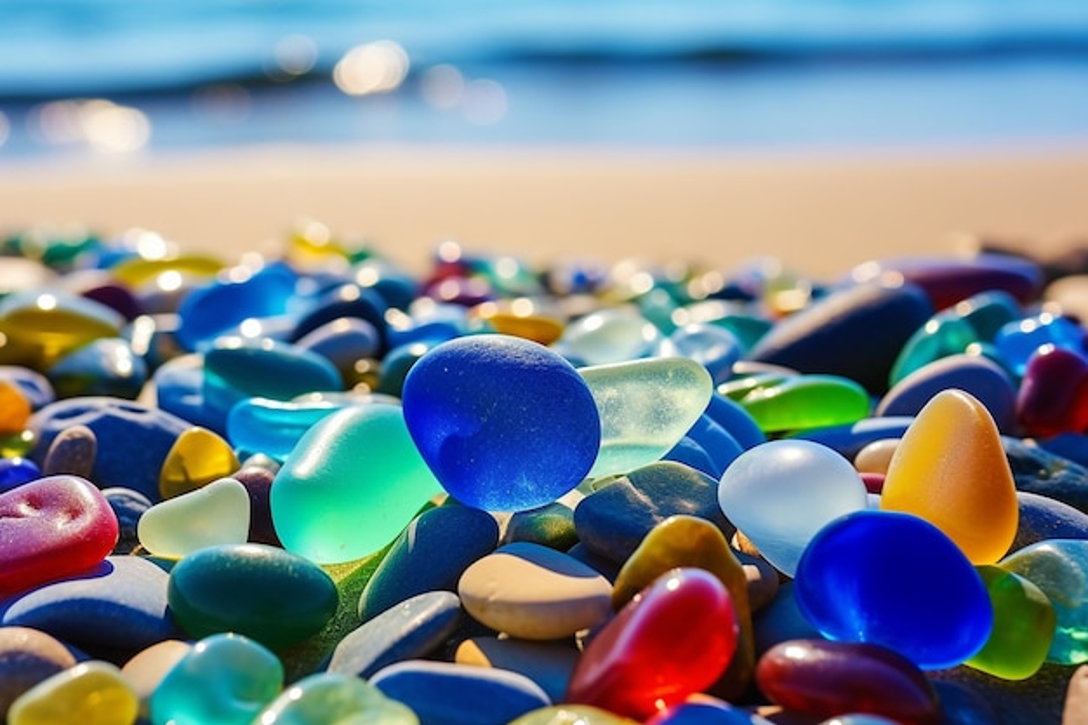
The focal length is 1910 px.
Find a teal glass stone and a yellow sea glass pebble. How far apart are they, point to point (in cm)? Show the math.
Teal glass stone: at (251, 593), depth ~ 25.0 cm
Yellow sea glass pebble: at (956, 477), depth ~ 26.1 cm
Gap across the image ~ 9.6 cm
Depth gap = 26.1 - 25.0 = 1.1 cm
Distance = sqrt(gap across the image**2 + depth gap**2) = sqrt(9.6**2 + 1.1**2) = 9.7 cm
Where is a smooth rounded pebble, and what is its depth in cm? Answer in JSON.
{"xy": [534, 591], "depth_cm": 24.3}
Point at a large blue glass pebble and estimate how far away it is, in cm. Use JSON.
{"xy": [501, 421], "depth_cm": 26.3}
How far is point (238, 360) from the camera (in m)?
0.34
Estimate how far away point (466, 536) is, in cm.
26.5
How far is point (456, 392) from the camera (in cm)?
26.5
